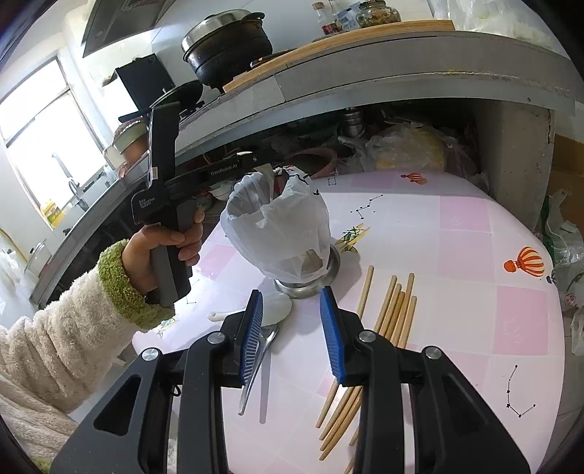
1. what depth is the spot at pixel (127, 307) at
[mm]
The distance between the lens and the spot at pixel (127, 307) is 207 millimetres.
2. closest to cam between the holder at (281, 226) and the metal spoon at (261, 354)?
Looking at the holder at (281, 226) and the metal spoon at (261, 354), what sits nearer the lens is the holder.
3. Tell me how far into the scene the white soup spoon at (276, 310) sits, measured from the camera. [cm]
The white soup spoon at (276, 310) has a depth from the camera of 33.7 centimetres.
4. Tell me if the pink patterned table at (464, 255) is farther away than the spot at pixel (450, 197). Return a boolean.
false
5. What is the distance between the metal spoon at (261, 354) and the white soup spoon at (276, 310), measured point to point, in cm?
distance from the metal spoon at (261, 354) to the white soup spoon at (276, 310) is roughly 7.4 centimetres
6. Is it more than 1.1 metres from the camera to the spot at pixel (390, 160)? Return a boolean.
false
